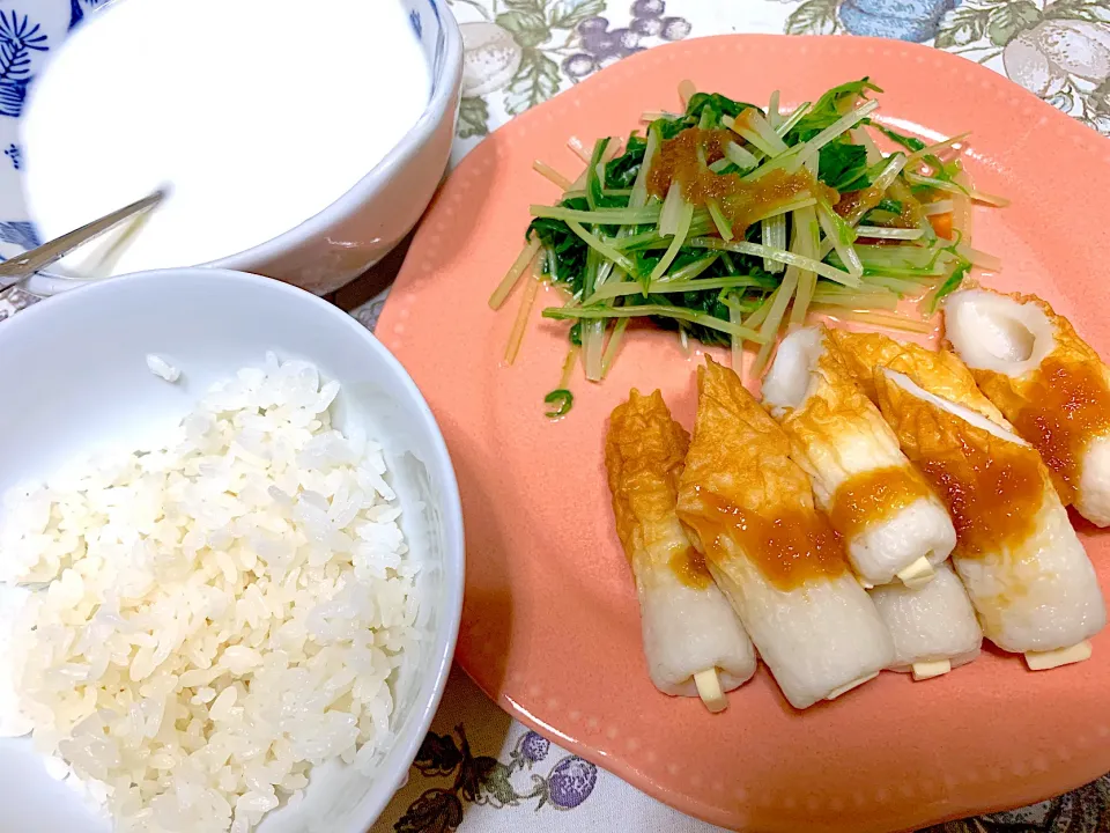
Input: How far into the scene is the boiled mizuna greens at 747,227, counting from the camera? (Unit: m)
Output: I'd say 0.249 m.
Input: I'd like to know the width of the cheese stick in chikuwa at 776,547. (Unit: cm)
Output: 2.7 cm or so.
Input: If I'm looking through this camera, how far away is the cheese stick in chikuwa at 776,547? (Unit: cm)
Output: Roughly 20.3 cm.
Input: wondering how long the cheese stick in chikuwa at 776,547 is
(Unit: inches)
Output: Looks like 2.9 in.
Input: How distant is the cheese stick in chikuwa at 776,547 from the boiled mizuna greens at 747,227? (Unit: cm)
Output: About 8.9 cm apart.
